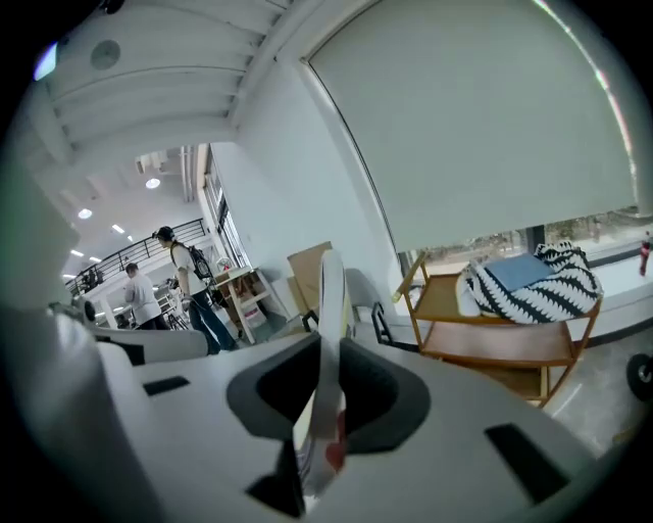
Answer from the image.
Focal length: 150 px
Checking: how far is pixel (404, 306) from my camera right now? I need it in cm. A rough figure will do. 101 cm.
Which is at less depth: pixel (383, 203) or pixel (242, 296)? Pixel (383, 203).
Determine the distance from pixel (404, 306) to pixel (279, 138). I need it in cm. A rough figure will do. 163 cm.
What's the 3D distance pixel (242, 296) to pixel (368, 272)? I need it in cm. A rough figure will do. 175 cm.
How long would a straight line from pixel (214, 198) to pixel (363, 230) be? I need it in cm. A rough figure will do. 486 cm.
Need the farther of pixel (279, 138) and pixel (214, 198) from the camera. Pixel (214, 198).
